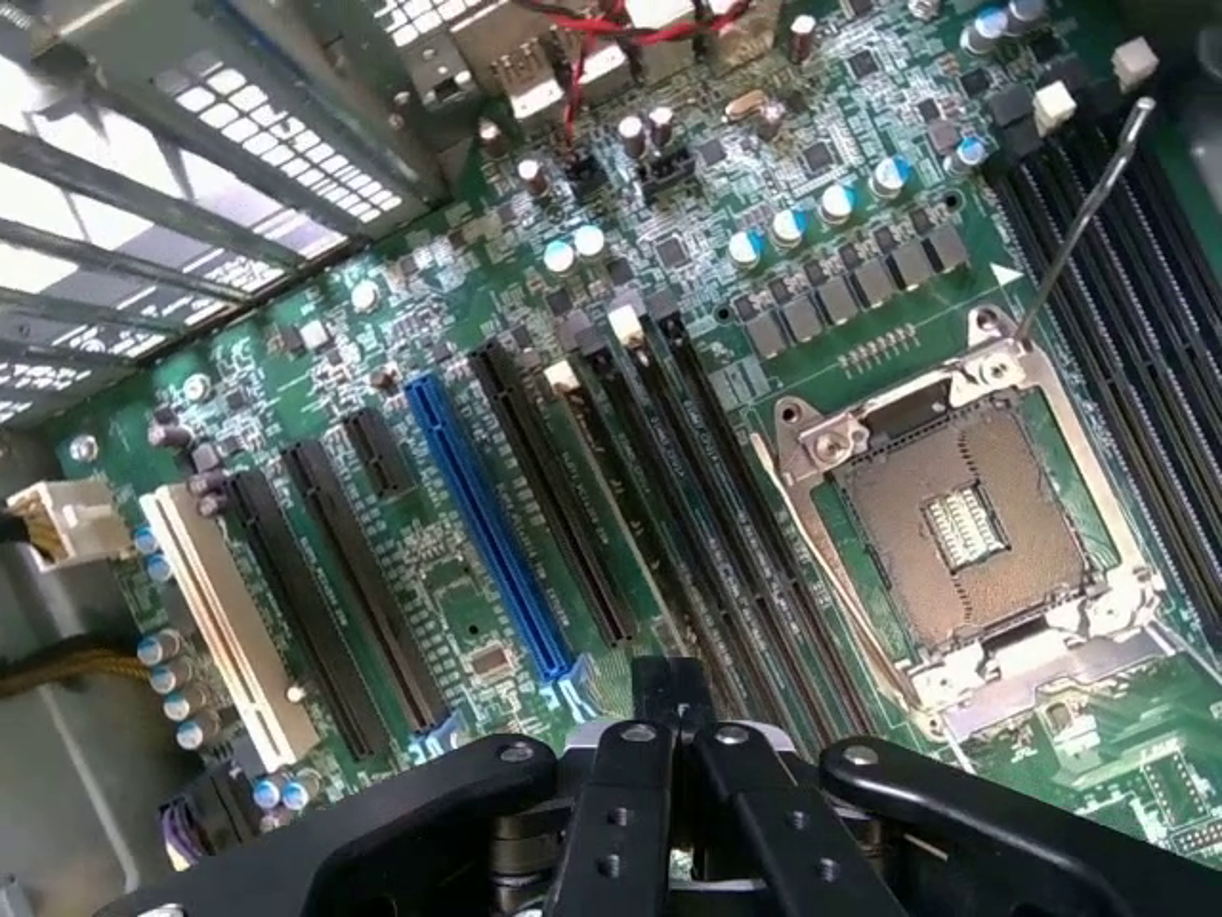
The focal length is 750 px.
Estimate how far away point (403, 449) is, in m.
0.217
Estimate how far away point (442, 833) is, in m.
0.091
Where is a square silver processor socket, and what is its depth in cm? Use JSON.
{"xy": [955, 526], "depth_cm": 20.1}
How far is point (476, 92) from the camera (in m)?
0.199
